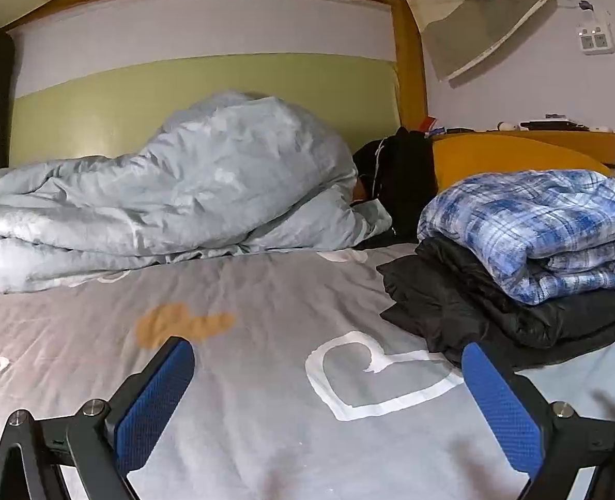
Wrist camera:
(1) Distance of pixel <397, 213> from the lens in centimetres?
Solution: 70.5 centimetres
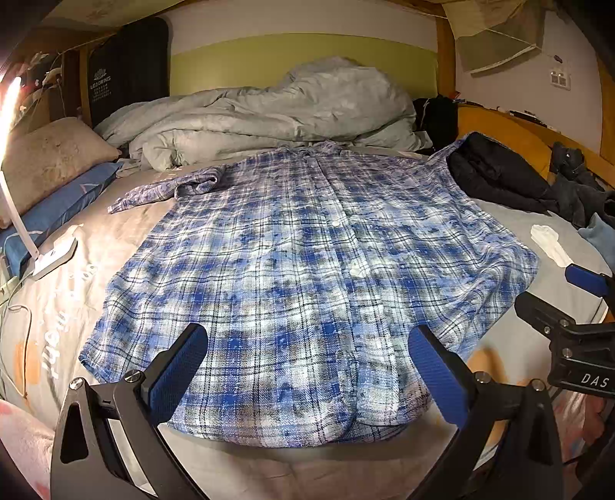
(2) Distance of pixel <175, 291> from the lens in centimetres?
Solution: 23.2 centimetres
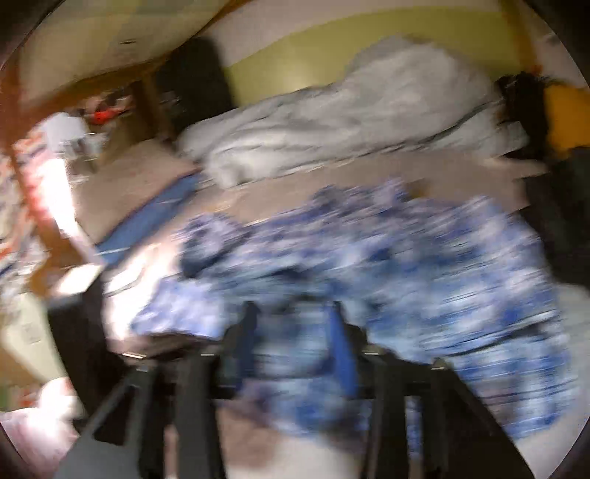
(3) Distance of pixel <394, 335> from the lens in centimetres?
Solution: 19.1 centimetres
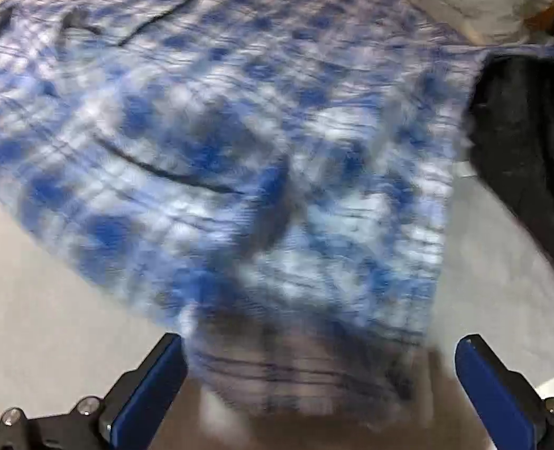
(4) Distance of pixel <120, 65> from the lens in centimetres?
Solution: 18.7 centimetres
